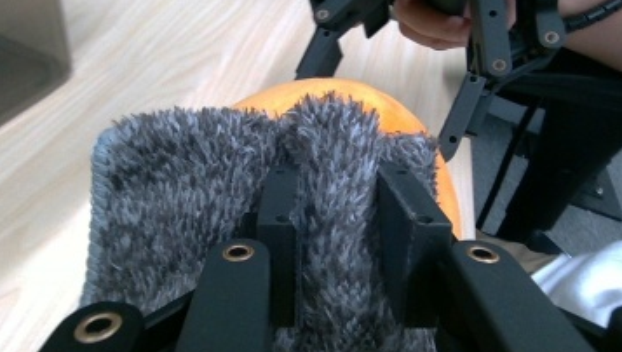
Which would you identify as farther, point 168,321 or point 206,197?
point 206,197

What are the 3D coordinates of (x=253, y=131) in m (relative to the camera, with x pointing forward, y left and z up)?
(0.111, 0.017, 0.013)

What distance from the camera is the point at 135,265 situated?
10.1cm

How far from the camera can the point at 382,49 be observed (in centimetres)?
39.7

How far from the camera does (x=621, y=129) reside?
380 millimetres

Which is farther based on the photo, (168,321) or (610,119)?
(610,119)

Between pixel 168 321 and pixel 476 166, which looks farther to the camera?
pixel 476 166

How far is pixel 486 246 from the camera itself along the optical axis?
0.074 meters

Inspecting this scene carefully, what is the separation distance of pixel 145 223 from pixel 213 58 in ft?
0.870

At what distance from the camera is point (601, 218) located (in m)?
1.273

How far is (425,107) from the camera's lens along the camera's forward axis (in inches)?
13.62

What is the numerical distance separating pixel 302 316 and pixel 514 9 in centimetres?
16.5

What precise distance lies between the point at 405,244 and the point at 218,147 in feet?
0.189

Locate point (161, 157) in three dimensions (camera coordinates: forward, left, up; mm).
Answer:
(104, 42, 5)

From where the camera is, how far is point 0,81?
23.0cm

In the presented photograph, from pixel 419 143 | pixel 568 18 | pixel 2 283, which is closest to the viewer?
pixel 419 143

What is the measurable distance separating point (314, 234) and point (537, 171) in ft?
1.483

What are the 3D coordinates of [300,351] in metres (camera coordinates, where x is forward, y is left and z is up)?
(0.088, 0.002, -0.041)

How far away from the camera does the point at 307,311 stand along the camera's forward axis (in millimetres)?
89

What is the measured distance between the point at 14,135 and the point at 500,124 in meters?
1.623

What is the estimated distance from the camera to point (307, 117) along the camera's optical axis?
0.108 metres

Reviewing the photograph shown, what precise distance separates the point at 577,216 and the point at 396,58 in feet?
3.936

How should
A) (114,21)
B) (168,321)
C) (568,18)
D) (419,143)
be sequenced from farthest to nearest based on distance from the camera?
(114,21) → (568,18) → (419,143) → (168,321)
